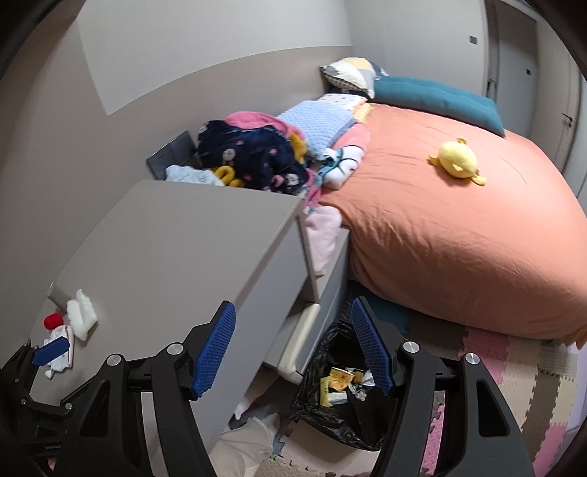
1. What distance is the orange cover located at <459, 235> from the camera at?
0.571 meters.
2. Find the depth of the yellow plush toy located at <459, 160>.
0.664 meters.
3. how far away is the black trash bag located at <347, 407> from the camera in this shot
0.646 meters.
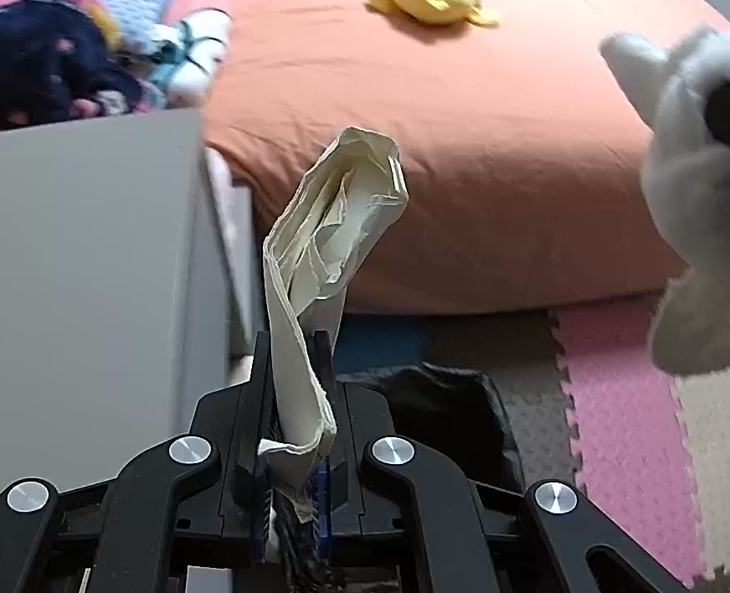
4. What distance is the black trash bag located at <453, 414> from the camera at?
0.834 meters.
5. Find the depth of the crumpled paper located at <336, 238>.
0.095 meters.
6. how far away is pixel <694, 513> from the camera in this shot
0.882 meters.
